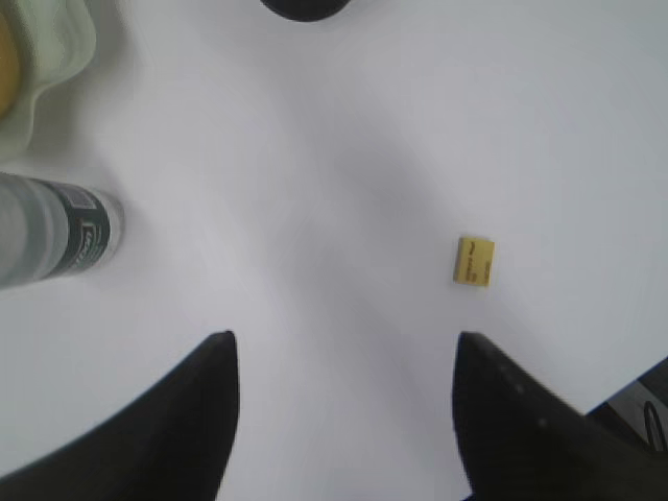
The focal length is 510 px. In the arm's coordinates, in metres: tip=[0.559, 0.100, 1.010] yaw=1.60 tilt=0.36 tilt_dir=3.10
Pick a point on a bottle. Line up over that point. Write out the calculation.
Bottle: at (58, 229)
Going straight down, the gripper lands at: (330, 278)
Error right in the image ≈ -0.136 m
Error up in the image ≈ 0.033 m
Image right, in the arm's axes = (cos(yaw), sin(yaw)) = (cos(1.60), sin(1.60)) = (-0.029, 1.000)
Image up, in the arm's axes = (-sin(yaw), cos(yaw)) = (-1.000, -0.029)
Move = error right * image right + error up * image up = -0.136 * (-0.029, 1.000) + 0.033 * (-1.000, -0.029) = (-0.029, -0.137) m
Target = tip + move = (0.559, 0.100) + (-0.029, -0.137) = (0.530, -0.037) m
Length of the move = sqrt((-0.029)^2 + (-0.137)^2) = 0.140 m
Lined up before moving (within 0.02 m)? 0.140 >= 0.02, so no
